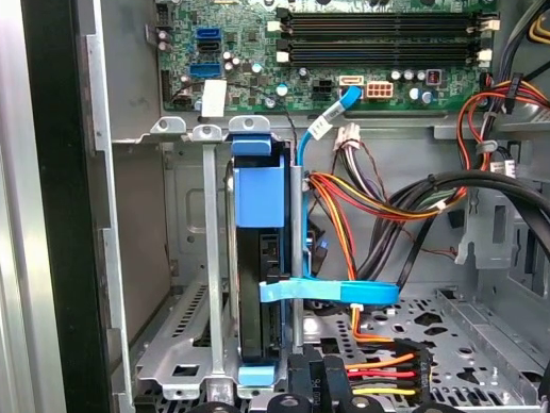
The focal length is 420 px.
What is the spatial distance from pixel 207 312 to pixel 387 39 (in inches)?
9.02

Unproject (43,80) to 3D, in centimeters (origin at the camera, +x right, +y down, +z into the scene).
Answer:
(-8.8, -4.8, 16.2)

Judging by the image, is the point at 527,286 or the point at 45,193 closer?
the point at 45,193

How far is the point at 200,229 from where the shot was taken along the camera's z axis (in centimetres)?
34.6

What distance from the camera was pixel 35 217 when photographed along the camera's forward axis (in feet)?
1.153

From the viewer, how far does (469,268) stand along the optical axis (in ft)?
1.124

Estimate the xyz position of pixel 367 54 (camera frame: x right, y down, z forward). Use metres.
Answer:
(0.067, -0.109, 0.301)

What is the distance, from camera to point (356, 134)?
31.4 centimetres

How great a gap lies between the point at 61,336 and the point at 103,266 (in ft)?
0.114

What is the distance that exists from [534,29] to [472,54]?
1.58 inches

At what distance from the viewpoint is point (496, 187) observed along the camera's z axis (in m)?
0.248

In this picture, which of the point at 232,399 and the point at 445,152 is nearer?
the point at 232,399

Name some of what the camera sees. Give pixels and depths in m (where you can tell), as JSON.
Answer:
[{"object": "disk", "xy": [260, 269], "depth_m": 0.193}, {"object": "flat blue cable", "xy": [331, 293]}]

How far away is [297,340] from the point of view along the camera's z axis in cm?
20.4

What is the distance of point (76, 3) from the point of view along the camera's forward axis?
0.526 feet

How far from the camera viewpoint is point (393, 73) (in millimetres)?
297

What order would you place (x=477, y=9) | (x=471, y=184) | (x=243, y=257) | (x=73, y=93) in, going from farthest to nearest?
1. (x=477, y=9)
2. (x=471, y=184)
3. (x=243, y=257)
4. (x=73, y=93)

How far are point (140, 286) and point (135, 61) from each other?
141 mm
